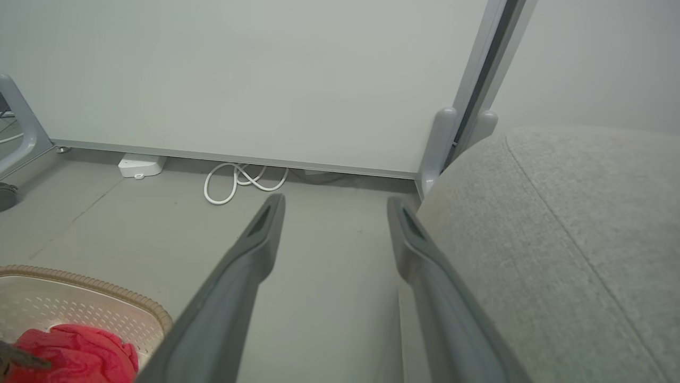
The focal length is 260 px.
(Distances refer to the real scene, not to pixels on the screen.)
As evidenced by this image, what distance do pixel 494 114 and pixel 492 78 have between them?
70 mm

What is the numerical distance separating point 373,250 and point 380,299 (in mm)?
102

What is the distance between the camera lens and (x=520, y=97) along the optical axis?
476mm

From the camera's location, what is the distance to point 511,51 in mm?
429

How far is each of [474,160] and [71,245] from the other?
2.314ft

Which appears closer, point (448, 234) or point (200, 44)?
point (448, 234)

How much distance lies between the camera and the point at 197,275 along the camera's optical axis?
46.3cm

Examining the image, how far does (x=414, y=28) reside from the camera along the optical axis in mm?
420

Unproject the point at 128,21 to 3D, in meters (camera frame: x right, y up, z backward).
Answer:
(-0.370, 0.299, -0.440)

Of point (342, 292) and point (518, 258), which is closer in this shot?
point (518, 258)

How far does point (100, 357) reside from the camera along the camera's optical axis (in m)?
0.306

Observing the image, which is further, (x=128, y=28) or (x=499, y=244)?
(x=128, y=28)

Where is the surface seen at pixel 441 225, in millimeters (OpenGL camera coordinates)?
(93, -32, -232)

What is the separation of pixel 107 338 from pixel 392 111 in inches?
22.34

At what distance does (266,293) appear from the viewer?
44.7cm

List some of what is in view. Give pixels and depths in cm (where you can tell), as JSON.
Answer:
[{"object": "coiled white cable", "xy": [239, 180]}, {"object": "seat", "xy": [557, 240], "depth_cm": 13.6}, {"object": "white box", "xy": [139, 164], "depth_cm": 64.3}, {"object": "pale wall panel", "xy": [265, 80], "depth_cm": 49.4}]

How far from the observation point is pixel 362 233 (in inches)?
22.16

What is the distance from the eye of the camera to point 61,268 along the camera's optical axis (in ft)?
1.472
